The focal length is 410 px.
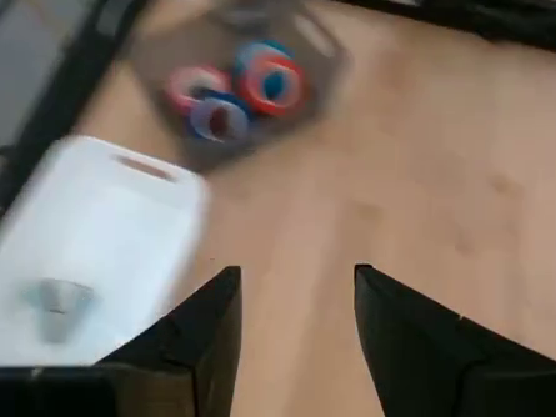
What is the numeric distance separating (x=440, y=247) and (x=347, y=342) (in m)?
0.14

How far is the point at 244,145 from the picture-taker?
0.42 metres

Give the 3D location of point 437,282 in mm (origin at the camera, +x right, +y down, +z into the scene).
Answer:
(154, 72, 398)

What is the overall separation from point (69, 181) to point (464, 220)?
15.20 inches

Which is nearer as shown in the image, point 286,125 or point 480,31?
point 286,125

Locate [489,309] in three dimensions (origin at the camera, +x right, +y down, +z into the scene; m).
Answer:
(0.200, 0.095, 0.391)

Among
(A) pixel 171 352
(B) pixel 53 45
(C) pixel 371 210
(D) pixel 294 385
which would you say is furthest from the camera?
(B) pixel 53 45

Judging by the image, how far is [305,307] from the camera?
380 millimetres

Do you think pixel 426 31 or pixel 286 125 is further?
pixel 426 31

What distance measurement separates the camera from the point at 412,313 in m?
0.08

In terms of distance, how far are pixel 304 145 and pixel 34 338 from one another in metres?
0.32

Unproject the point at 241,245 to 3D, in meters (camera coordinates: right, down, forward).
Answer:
(-0.036, 0.036, 0.400)

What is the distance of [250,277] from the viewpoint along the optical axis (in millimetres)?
388

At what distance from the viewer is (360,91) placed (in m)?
0.49

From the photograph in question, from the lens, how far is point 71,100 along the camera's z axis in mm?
440

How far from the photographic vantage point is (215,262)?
0.39 m

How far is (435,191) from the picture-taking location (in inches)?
17.26

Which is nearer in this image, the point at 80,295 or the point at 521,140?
the point at 80,295

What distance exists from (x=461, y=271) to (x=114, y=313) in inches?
13.17

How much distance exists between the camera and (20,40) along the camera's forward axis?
1535 millimetres

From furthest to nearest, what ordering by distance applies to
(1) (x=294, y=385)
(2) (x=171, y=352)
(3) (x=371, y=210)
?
(3) (x=371, y=210) > (1) (x=294, y=385) > (2) (x=171, y=352)

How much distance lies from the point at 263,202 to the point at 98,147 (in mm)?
167

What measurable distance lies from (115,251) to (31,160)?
133 mm
